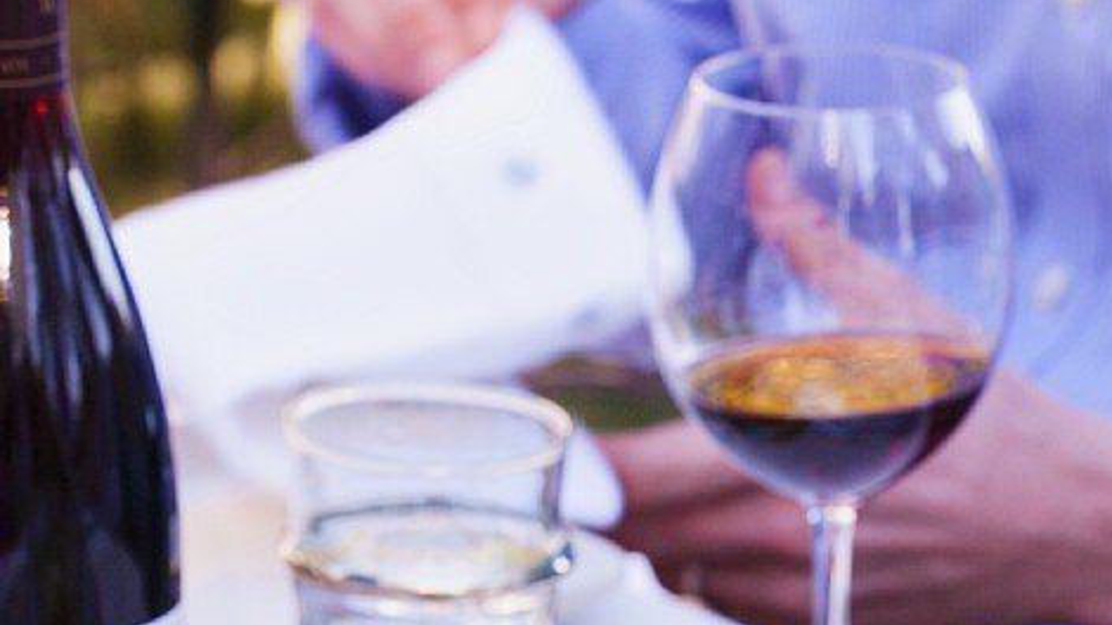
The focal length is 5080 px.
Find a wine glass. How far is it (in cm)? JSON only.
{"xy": [831, 375], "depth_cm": 125.2}
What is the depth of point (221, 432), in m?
1.390
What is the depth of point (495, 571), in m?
1.254
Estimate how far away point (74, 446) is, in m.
1.129
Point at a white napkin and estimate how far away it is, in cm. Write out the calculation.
Position in the image: (403, 259)
Edge pixels: (152, 346), (630, 176)
Span in the image = √((630 - 152)² + (346 - 176)²) = 507 px
Physical span ≈ 14.5 cm
Depth = focal length · physical span / span in the image = 5080 · 14.5 / 507 = 145.3 cm
